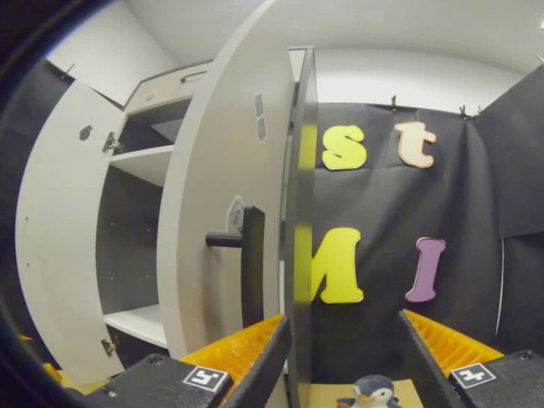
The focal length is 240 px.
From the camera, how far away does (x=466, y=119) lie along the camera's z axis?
0.798 metres

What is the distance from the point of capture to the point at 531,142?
0.435 meters

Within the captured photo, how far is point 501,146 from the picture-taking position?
1.998ft

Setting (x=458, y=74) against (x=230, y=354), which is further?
(x=458, y=74)

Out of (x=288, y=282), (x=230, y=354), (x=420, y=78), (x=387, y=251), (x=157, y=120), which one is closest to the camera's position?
(x=230, y=354)

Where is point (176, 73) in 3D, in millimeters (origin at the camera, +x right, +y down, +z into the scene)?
(-289, -398, 524)

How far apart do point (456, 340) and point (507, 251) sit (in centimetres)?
92.6

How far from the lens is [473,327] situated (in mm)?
565

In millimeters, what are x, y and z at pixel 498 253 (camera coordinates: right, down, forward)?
(852, 203, 589)

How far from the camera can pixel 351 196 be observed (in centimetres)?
85.5

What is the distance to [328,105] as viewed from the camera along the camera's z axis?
1.028m

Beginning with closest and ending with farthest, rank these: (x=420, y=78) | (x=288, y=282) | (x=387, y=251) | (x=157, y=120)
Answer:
(x=288, y=282)
(x=157, y=120)
(x=387, y=251)
(x=420, y=78)

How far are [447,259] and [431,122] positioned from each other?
2.311 ft

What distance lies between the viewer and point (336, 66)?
3.836 feet

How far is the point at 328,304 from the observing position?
0.771 metres

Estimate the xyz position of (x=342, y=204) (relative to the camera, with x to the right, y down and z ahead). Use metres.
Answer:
(0.261, -0.001, 0.854)

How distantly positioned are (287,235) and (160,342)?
1.334 feet

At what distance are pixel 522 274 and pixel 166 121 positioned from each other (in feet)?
4.283

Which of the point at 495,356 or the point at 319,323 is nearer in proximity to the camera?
the point at 495,356

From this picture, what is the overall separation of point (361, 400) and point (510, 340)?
68.4cm

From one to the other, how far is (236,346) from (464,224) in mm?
949

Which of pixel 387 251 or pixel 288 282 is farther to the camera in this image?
pixel 387 251

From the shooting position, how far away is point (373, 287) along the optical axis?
742mm
